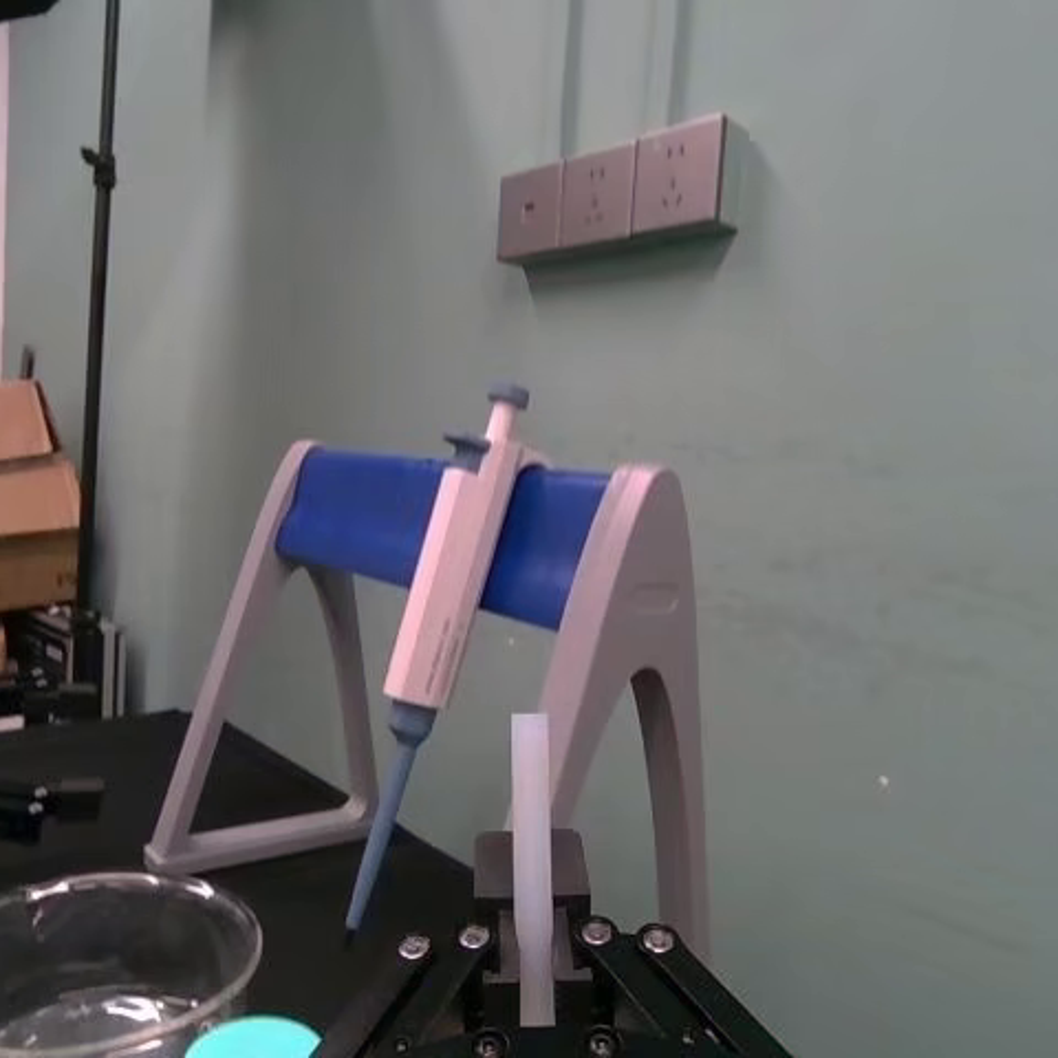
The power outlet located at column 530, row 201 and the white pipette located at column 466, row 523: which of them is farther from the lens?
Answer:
the power outlet
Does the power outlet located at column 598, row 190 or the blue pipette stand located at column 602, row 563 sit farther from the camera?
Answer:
the power outlet
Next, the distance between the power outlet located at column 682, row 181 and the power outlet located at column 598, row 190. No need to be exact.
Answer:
~9 cm
